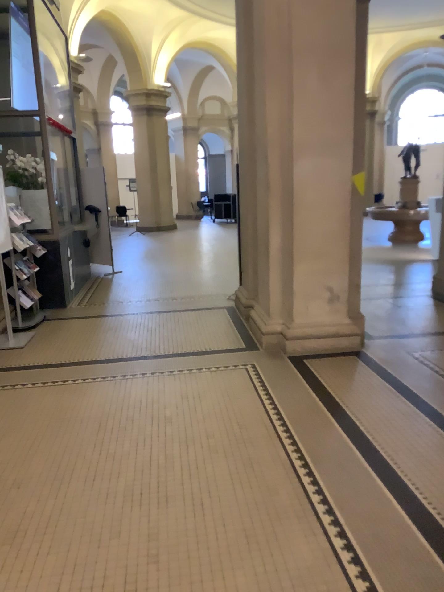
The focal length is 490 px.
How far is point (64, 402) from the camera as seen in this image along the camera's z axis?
363 cm

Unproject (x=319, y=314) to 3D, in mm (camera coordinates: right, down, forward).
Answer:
(901, 230, 4492)

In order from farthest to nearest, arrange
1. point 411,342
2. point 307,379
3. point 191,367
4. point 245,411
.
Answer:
point 411,342 → point 191,367 → point 307,379 → point 245,411

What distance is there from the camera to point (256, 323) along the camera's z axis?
4.89 metres

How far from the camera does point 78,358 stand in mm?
4535

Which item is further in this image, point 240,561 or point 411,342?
point 411,342

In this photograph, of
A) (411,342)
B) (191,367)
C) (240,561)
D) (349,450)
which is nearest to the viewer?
(240,561)

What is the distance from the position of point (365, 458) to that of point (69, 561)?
1.63m

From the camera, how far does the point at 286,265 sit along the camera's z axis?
4414mm

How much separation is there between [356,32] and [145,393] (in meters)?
3.36

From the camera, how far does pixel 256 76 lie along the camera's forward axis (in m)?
4.28

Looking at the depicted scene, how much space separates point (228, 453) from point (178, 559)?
86 cm

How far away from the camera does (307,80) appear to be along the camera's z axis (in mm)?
4051

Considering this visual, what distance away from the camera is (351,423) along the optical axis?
3170 millimetres

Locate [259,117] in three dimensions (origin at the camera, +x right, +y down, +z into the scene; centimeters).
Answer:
(34, -154, 438)

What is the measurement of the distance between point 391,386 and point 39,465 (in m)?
2.50

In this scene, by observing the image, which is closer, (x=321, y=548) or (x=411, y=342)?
(x=321, y=548)

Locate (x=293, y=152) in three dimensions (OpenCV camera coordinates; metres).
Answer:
(0.62, -1.17, 4.16)

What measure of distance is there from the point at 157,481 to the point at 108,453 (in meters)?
0.44

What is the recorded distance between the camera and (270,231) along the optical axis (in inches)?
182

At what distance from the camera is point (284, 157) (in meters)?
4.24

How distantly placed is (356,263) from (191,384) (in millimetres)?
1880

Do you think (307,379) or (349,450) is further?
(307,379)
